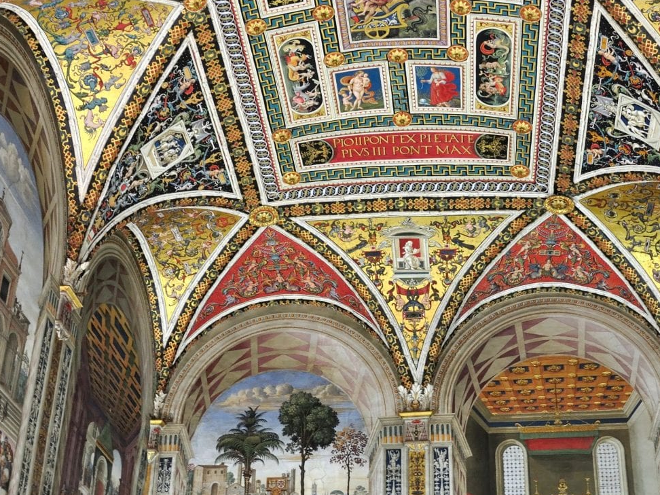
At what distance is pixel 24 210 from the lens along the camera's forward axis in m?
13.0

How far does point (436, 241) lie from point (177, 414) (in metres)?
5.07

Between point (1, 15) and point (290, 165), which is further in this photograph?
point (290, 165)

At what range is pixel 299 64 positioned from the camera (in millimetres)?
14043

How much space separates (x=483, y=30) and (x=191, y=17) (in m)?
3.58

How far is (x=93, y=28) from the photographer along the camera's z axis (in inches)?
513

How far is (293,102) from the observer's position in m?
14.6

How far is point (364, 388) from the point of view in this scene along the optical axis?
18.0 meters

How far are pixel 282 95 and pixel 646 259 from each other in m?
6.28

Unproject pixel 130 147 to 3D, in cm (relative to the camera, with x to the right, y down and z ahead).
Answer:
(-258, -129, 1431)

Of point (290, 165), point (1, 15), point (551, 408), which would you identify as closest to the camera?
point (1, 15)

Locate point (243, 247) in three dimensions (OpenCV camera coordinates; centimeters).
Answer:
(-137, 1, 1728)

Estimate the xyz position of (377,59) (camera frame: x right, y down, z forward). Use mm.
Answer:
(626, -2411, 14074)

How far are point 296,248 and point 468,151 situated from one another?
3.42m

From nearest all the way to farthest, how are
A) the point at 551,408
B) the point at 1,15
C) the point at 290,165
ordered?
the point at 1,15 < the point at 290,165 < the point at 551,408

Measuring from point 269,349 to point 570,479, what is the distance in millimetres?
5688

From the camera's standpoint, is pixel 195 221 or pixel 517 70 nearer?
pixel 517 70

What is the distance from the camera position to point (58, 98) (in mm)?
13677

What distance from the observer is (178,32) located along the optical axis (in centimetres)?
1329

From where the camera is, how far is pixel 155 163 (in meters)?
14.9

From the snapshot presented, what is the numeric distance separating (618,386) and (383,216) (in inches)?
230

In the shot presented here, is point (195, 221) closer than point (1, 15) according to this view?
No

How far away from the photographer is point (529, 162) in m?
15.4
